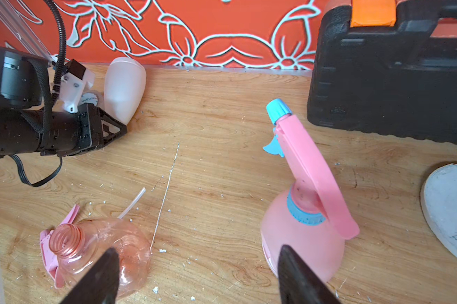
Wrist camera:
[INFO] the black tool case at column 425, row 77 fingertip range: 11 in.
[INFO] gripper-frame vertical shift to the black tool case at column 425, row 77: Up 1 in.
